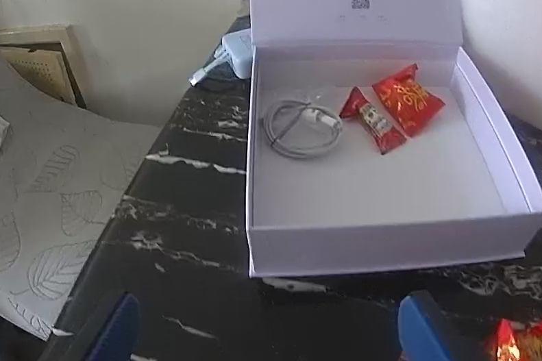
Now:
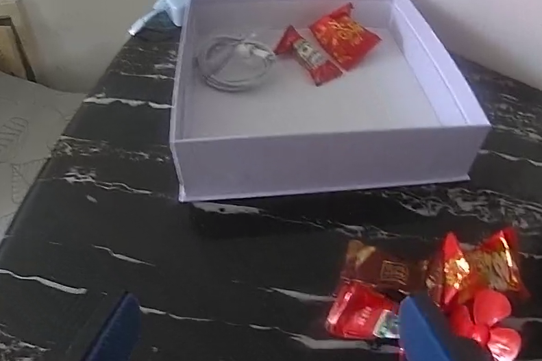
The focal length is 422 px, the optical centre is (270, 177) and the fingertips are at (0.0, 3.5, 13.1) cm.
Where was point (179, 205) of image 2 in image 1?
[248, 279]
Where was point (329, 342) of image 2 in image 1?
out of view
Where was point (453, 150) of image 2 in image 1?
[514, 233]
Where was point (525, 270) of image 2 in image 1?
out of view
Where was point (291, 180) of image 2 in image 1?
[358, 260]
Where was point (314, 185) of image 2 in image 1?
[379, 264]
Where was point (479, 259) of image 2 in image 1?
[529, 344]
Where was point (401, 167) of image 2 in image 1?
[462, 248]
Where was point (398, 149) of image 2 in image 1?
[464, 236]
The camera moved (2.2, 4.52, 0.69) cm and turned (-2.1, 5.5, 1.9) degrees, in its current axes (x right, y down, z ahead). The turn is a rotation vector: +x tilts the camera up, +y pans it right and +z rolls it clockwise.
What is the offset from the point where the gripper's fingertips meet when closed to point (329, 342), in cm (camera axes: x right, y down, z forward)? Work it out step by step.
Match in image 1: out of view, so can't triangulate
Depth by eye ≈ 23.3 cm
Right of the camera ≈ 3.5 cm
Down from the camera ≈ 9.7 cm
From the fingertips = (right, down, depth) - fingertips = (3.5, 9.7, 23.3) - (0.0, 3.5, 13.1) = (3.5, 6.2, 10.2) cm
Is that point where the fingertips would close? no
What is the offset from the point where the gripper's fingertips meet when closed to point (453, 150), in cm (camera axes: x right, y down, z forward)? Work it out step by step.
Match in image 1: (514, 233)
Lens distortion: too large to triangulate
Depth by eye ≈ 28.4 cm
Right of the camera ≈ 13.2 cm
Down from the camera ≈ -1.9 cm
From the fingertips = (right, down, depth) - fingertips = (13.2, -1.9, 28.4) - (0.0, 3.5, 13.1) = (13.2, -5.4, 15.3) cm
Is that point where the fingertips would close? no
